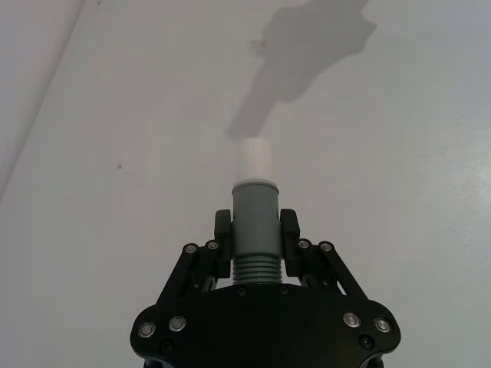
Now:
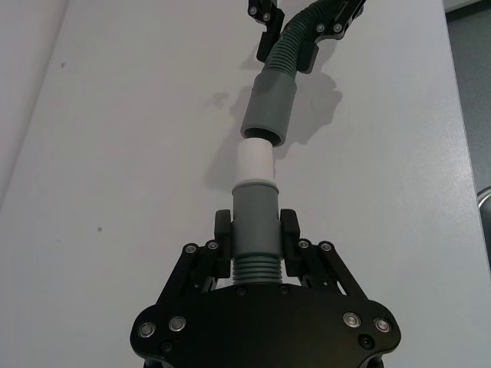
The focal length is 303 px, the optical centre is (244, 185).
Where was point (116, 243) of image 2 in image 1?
[137, 180]
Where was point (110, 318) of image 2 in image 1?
[124, 251]
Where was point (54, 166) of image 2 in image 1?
[83, 101]
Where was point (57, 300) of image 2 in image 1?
[74, 229]
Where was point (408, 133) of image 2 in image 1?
[460, 93]
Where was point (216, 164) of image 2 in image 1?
[247, 110]
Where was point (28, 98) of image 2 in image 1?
[64, 31]
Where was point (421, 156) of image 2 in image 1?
[471, 119]
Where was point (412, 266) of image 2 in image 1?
[444, 232]
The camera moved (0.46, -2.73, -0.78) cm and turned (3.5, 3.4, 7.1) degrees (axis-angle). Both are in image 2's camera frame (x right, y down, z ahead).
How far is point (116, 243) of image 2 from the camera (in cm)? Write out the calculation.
Match in image 1: (137, 180)
Lens distortion: small
With the camera's turn undone = (137, 180) rotated by (-3.5, -3.4, -7.1) degrees = (117, 213)
Shift in y = 213 - 243 = -30 px
Pixels from centre = 213 - 185 = 28 px
Depth = (focal length * move down - pixels from centre * move ahead) / shift = (303 * (-2.73) - 28 * (-0.78)) / (-30) = (-827.19 - (-21.84)) / (-30) = -805.35 / (-30) = 26.8 cm
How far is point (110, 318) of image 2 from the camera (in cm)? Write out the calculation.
Match in image 1: (124, 251)
Lens distortion: small
With the camera's turn undone = (124, 251) rotated by (-3.5, -3.4, -7.1) degrees = (111, 289)
Shift in y = 289 - 318 = -29 px
Pixels from centre = 289 - 185 = 104 px
Depth = (focal length * move down - pixels from centre * move ahead) / shift = (303 * (-2.73) - 104 * (-0.78)) / (-29) = (-827.19 - (-81.12)) / (-29) = -746.07 / (-29) = 25.7 cm
